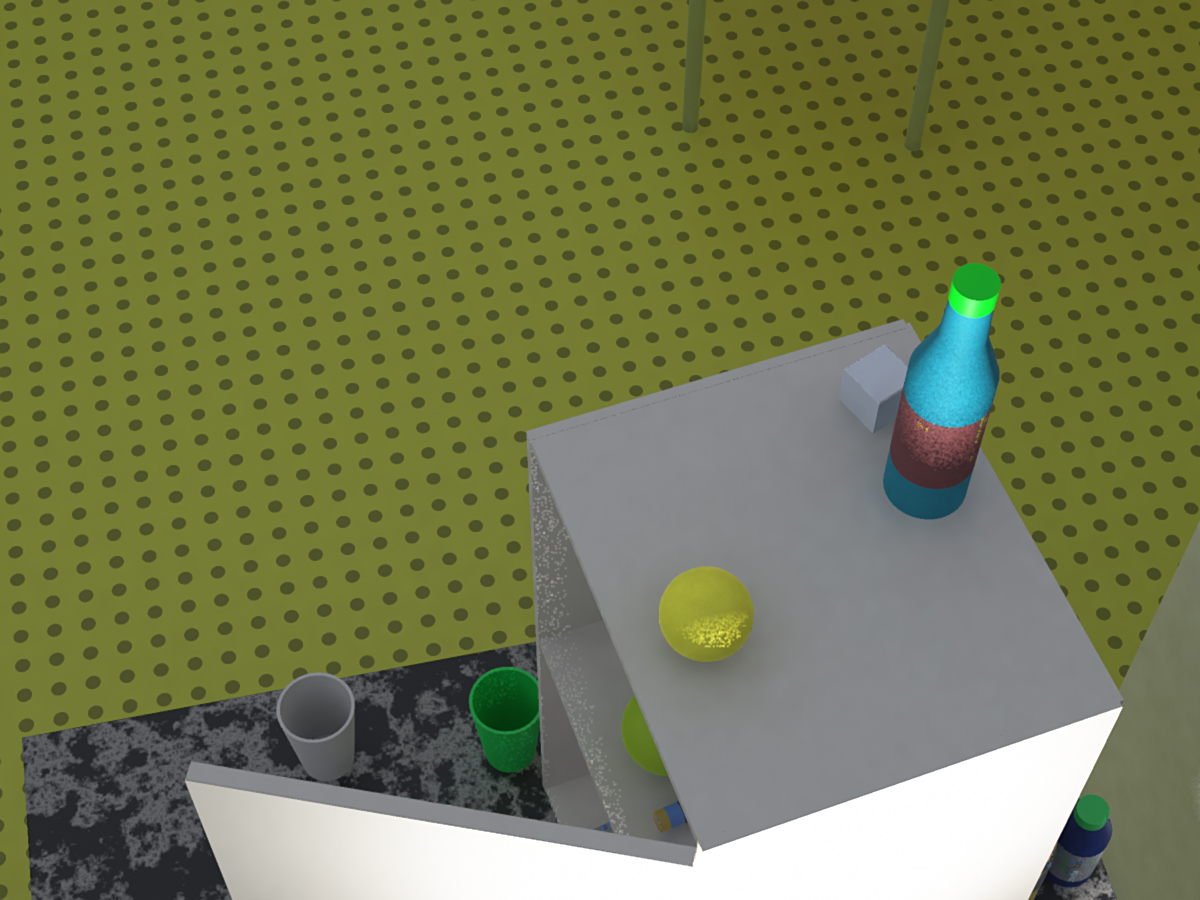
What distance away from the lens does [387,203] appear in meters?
3.335

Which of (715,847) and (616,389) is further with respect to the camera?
(616,389)

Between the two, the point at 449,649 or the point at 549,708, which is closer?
the point at 549,708

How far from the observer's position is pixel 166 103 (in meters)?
3.459

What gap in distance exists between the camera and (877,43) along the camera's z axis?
139.64 inches

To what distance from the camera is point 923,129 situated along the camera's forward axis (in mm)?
3369

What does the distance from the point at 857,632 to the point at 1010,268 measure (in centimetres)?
200.3

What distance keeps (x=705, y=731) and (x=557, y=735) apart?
562mm

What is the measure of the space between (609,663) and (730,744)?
38.3 cm

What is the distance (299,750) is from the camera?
6.261 ft

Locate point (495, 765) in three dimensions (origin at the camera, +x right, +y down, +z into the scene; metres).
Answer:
(-0.103, 0.311, 1.973)

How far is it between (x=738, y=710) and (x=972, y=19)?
250.2 centimetres

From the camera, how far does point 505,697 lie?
1959 millimetres

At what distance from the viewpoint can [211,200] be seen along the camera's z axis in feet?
10.948

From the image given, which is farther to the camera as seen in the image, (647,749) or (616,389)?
(616,389)

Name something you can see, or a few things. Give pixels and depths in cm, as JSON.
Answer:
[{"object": "cup", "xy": [506, 711], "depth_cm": 197.9}, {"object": "ball", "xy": [706, 614], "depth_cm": 130.7}]

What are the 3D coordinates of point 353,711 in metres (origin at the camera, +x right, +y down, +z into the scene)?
(-0.233, 0.247, 1.894)

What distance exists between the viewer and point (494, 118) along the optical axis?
344.3 cm
